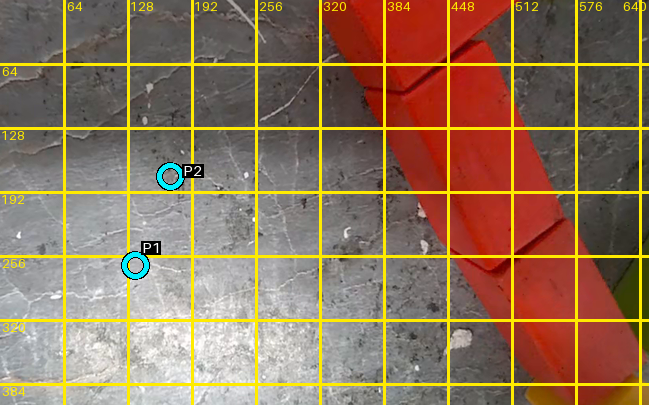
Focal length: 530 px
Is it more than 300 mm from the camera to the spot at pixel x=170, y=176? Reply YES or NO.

NO

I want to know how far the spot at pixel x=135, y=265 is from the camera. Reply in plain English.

168 mm, roughly.

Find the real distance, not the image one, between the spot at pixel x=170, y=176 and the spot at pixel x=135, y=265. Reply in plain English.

Around 30 mm.

